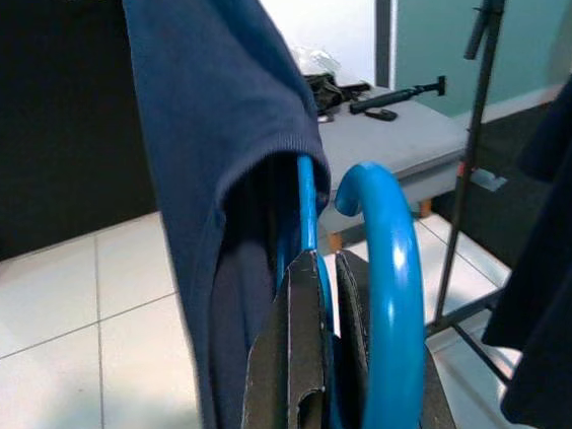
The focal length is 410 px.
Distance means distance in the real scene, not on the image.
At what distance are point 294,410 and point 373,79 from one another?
153.4cm

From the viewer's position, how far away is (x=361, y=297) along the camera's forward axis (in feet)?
0.26

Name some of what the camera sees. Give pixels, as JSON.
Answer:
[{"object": "blue hanger", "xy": [384, 276]}]

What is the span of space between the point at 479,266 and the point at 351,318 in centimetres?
120.6

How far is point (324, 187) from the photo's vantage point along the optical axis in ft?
0.45

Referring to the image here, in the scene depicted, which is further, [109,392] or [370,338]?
[109,392]

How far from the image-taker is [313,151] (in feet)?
0.42

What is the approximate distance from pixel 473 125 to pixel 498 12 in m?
0.16

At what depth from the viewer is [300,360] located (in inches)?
2.68

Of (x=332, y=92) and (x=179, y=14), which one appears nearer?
(x=179, y=14)

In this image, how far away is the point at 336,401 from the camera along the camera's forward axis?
0.225 ft

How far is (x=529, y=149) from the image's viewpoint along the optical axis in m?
0.66

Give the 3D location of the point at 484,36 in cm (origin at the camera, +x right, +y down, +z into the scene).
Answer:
(29.6, -26.7, 59.7)

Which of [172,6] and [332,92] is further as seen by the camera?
[332,92]

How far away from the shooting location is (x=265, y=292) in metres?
0.14

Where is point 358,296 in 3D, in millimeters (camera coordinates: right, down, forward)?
(14, 16, 79)

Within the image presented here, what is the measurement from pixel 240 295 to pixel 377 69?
1.47 meters

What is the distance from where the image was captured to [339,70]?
1.28m
